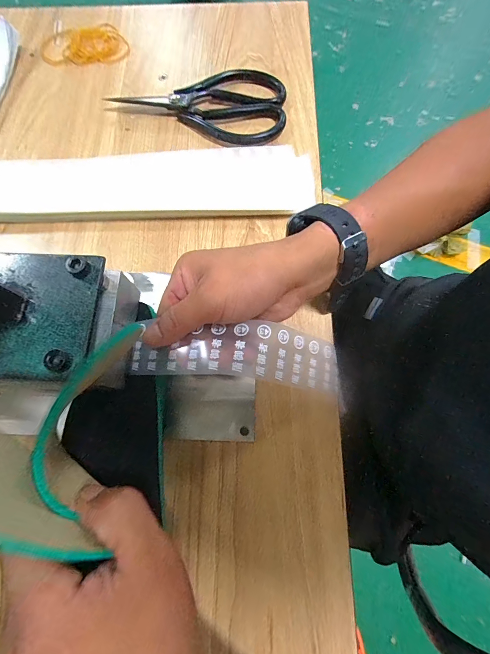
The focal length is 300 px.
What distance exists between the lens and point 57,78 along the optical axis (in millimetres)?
356

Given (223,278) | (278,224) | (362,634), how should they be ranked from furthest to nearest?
(362,634)
(278,224)
(223,278)

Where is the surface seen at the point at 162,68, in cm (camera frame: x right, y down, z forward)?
(-9.8, -30.8, 36.2)

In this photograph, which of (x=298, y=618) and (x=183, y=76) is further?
(x=183, y=76)

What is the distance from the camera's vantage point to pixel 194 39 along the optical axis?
14.77 inches

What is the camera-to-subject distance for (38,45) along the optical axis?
0.373 meters

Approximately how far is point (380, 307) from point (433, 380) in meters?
0.148

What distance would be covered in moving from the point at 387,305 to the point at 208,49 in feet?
1.325

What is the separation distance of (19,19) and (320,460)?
623 mm

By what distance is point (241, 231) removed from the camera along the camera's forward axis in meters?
0.291

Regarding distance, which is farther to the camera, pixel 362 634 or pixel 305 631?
pixel 362 634

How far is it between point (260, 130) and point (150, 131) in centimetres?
12.0

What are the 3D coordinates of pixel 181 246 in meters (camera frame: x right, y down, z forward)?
(-0.060, -0.076, 0.287)

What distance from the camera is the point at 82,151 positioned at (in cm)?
32.6

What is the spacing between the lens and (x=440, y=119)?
4.519 ft

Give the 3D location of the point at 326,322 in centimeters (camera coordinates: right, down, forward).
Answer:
(7.0, -0.4, 26.0)

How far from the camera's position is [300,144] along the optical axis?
0.320m

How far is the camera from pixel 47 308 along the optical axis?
7.03 inches

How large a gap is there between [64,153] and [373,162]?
1.361 m

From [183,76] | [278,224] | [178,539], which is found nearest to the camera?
[178,539]

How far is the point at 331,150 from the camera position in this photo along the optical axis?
4.311 ft

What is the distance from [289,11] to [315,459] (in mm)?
520

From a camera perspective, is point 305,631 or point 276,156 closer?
point 305,631
